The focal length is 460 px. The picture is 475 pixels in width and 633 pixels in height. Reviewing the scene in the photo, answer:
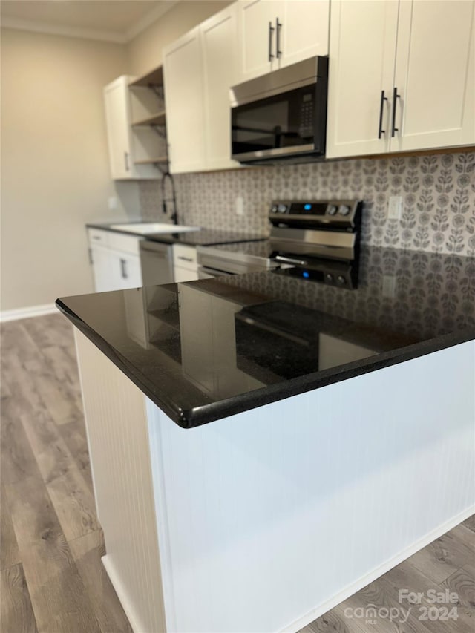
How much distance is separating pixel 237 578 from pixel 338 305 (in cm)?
73

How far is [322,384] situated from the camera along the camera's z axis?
0.82 m

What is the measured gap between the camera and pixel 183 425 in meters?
0.70

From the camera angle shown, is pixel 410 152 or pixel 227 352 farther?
pixel 410 152

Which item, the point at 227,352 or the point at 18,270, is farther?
the point at 18,270

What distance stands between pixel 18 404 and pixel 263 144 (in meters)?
2.02

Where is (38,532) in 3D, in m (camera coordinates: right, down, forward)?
(-0.73, 0.80, 1.70)

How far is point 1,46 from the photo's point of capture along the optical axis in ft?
13.2

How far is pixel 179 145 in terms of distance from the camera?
332 centimetres

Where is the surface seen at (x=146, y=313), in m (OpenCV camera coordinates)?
(-0.24, -0.01, 1.20)

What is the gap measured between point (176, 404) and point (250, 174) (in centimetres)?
273

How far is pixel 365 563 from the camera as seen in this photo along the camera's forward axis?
1373 millimetres

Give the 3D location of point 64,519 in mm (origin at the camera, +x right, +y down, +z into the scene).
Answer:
(-663, 778, 1766)

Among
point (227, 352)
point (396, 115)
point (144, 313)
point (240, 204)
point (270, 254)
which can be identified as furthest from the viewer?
point (240, 204)

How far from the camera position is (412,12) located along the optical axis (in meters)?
1.63

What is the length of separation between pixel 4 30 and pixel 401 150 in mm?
3943

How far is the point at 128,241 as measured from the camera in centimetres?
374

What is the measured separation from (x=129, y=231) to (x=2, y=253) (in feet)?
4.99

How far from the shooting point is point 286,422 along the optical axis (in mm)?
1031

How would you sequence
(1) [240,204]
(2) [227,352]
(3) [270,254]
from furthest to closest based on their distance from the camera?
(1) [240,204]
(3) [270,254]
(2) [227,352]

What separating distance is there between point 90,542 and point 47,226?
3.61 meters

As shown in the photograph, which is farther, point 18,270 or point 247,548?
point 18,270

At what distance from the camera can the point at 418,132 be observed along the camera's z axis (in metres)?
1.69
